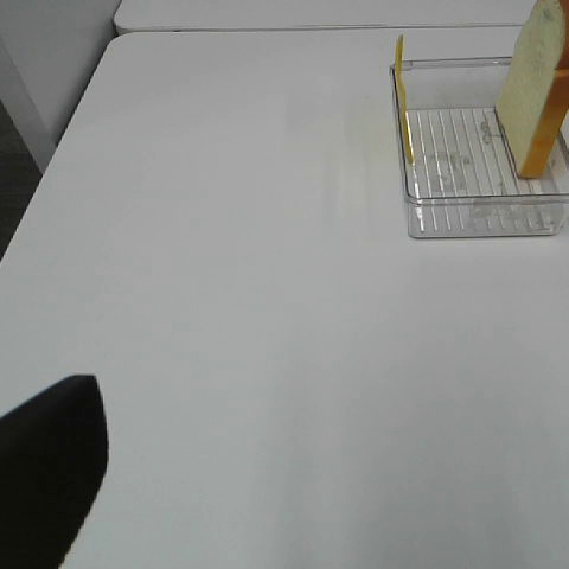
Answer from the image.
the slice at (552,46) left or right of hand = right
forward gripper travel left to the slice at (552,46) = 37 cm
